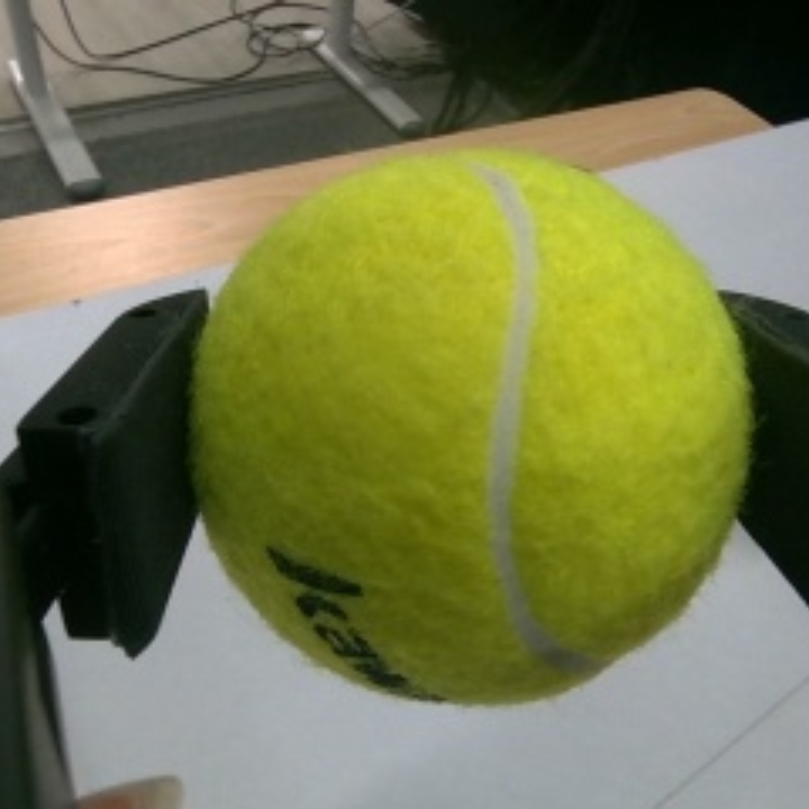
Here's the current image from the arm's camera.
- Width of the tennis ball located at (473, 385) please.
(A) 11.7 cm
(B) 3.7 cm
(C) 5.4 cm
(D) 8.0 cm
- C
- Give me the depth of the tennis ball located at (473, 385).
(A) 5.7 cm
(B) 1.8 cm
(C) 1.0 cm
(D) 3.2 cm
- A
